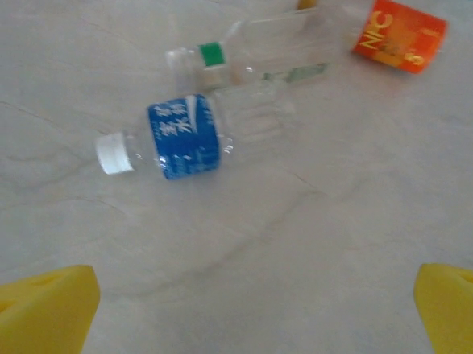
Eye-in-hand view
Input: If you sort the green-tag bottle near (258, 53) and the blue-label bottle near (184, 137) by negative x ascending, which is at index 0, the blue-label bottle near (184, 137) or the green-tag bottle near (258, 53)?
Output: the green-tag bottle
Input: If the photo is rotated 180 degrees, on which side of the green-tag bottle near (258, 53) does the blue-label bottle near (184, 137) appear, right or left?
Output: right
